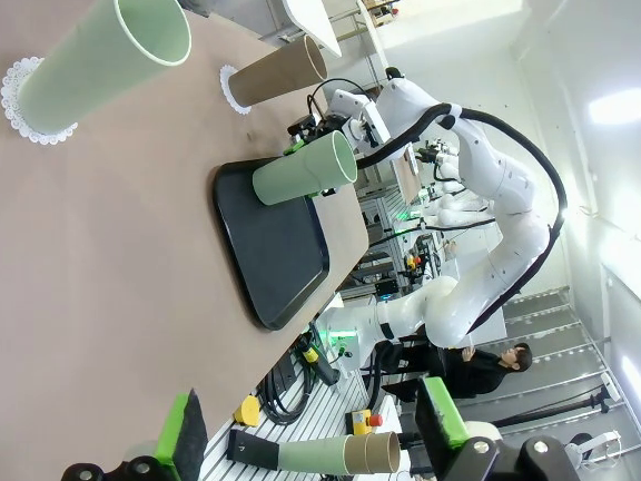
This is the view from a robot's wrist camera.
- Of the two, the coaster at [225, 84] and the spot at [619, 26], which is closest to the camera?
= coaster at [225, 84]
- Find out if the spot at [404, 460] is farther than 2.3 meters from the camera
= No
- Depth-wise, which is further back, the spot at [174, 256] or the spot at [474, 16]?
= spot at [474, 16]
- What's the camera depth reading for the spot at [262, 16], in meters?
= 2.24
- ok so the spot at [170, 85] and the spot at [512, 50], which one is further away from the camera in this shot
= spot at [512, 50]
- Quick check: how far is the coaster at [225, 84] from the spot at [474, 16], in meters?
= 3.88
